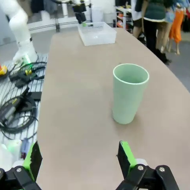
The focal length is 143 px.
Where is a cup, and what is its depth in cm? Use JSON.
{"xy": [128, 93], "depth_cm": 31.7}
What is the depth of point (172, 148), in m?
0.332
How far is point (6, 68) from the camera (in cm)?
91.8
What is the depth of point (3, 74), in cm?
88.7
